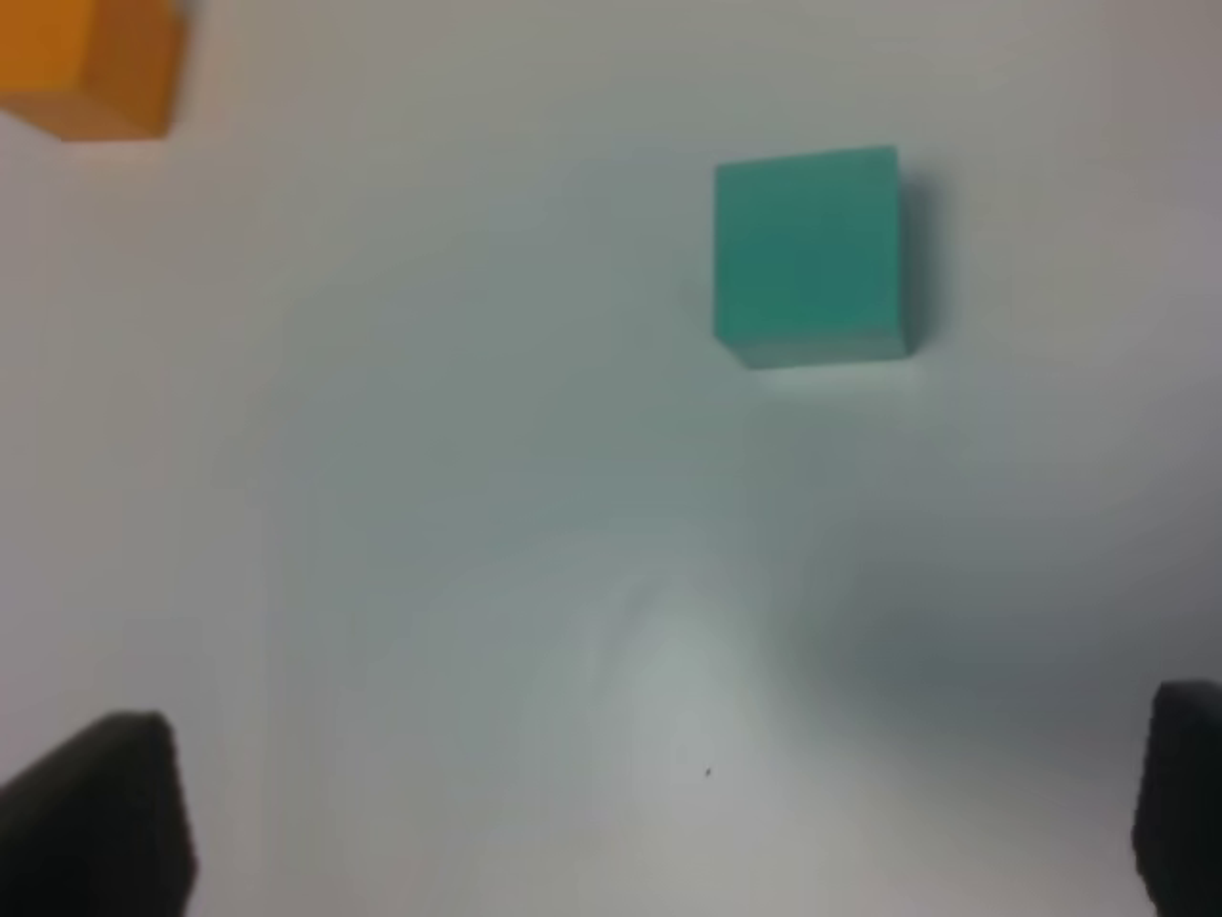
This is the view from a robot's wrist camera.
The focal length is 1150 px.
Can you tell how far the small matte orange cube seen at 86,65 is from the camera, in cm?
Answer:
About 35 cm.
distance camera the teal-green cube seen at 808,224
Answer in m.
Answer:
Somewhere near 0.27 m.
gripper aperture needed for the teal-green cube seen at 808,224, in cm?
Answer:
It measures about 4 cm.
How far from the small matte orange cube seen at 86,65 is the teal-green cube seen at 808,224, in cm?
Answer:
Estimated: 23 cm.
